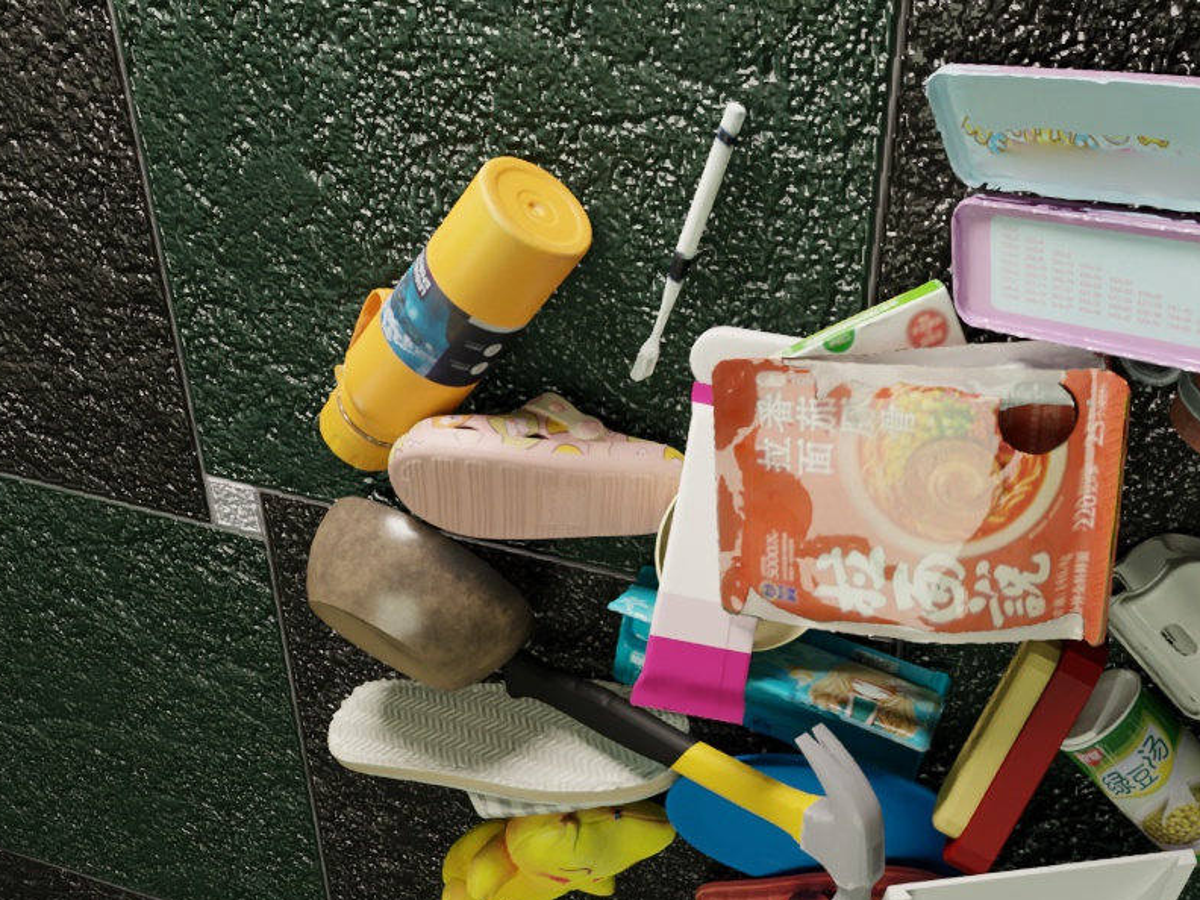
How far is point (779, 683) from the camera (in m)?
0.89
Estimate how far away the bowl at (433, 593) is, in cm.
96.2
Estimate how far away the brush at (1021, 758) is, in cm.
86.8
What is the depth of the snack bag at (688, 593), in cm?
83.4
